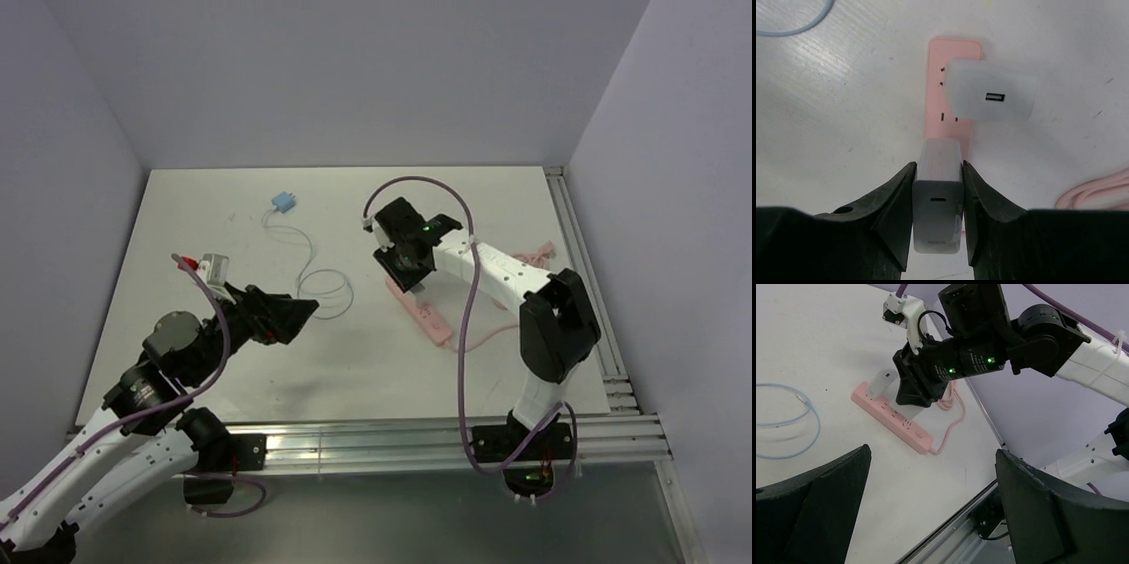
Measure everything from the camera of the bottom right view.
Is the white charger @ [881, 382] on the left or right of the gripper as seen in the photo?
left

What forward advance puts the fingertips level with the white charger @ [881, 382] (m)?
0.259m

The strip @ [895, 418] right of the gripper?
no

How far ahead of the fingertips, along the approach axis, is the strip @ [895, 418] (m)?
0.240m

